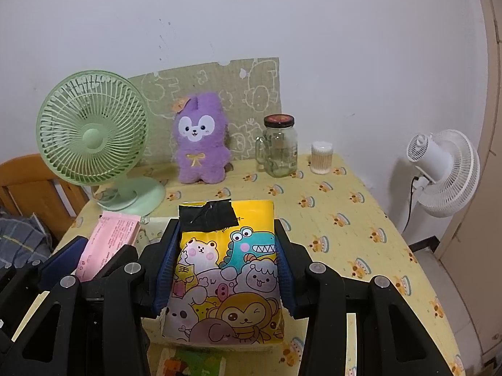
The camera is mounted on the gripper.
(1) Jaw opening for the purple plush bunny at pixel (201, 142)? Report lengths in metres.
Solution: ~0.120 m.
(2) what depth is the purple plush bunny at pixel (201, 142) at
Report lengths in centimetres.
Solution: ~51.5 cm.
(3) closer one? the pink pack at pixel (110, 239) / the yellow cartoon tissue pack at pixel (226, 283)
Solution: The yellow cartoon tissue pack.
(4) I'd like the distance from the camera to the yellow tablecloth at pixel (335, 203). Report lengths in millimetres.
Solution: ~417 mm.
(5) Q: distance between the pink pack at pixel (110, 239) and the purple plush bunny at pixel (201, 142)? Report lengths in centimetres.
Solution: ~39.3 cm.
